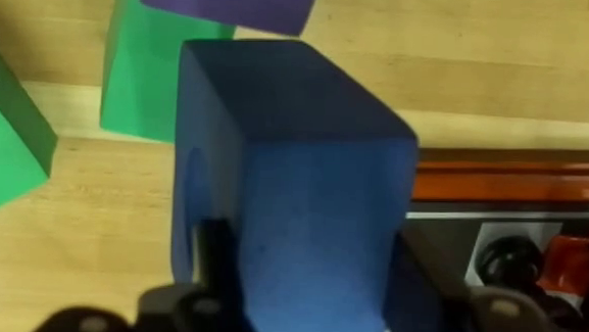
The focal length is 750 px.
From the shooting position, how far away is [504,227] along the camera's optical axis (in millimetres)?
379

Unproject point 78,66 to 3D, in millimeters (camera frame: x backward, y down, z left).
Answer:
(-317, -43, 94)

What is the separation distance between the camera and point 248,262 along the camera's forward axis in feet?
0.506

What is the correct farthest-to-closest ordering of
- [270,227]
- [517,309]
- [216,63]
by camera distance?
1. [216,63]
2. [270,227]
3. [517,309]

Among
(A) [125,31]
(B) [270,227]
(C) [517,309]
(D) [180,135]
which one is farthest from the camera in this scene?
(A) [125,31]

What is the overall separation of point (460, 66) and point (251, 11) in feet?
0.684

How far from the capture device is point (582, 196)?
1.247 feet

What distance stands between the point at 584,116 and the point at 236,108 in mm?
262

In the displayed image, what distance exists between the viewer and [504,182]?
370 mm

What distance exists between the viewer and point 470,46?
0.347 meters

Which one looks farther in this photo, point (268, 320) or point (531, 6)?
point (531, 6)

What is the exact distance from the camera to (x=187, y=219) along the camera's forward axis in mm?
201

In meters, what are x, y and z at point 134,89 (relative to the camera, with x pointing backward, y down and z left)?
(-0.247, -0.026, 0.054)

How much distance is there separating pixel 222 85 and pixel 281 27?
0.066 ft

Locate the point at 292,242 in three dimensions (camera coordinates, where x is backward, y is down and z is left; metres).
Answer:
(-0.155, 0.016, 0.001)

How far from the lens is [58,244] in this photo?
0.363m

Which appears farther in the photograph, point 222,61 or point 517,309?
point 222,61

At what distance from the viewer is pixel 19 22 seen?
0.994 feet

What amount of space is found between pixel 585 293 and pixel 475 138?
0.088 meters

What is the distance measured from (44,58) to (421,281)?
219mm

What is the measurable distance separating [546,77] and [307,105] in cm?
22.7

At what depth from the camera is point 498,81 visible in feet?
1.176

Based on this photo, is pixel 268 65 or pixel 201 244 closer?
pixel 201 244
